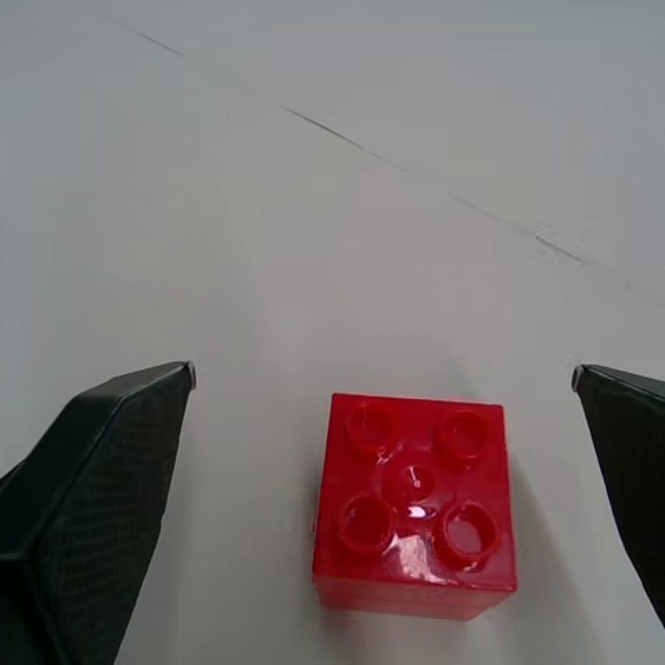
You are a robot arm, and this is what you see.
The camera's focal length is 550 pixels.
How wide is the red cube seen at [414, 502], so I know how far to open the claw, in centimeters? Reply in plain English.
The span of the red cube seen at [414, 502] from edge to edge is 3.1 centimeters.

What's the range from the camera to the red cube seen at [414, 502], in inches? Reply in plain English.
The distance between the lens and the red cube seen at [414, 502] is 3.5 inches.

